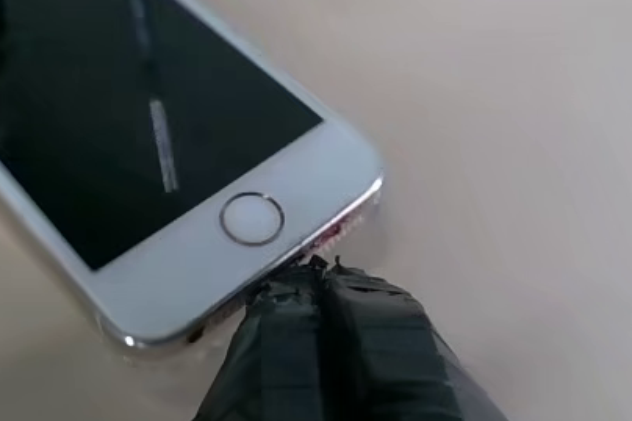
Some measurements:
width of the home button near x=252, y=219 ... 0.4 inches
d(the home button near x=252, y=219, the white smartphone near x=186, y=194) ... 0.5 inches
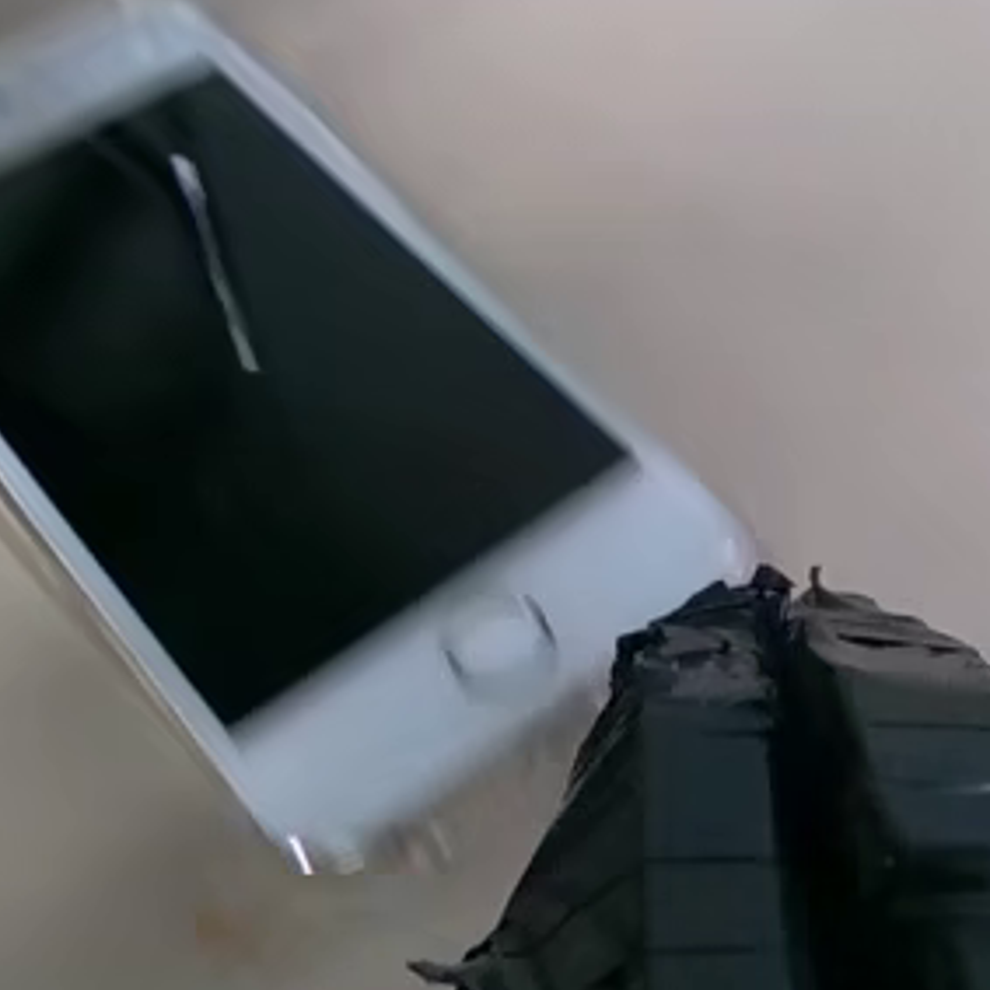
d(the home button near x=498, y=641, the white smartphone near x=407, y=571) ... 0.5 inches
